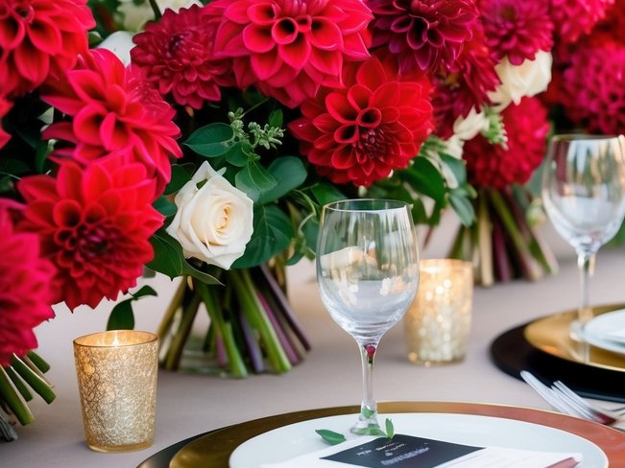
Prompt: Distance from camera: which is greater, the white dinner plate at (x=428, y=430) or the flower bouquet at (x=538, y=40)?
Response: flower bouquet

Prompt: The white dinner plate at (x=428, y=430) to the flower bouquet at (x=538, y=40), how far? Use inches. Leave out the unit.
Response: 26.4

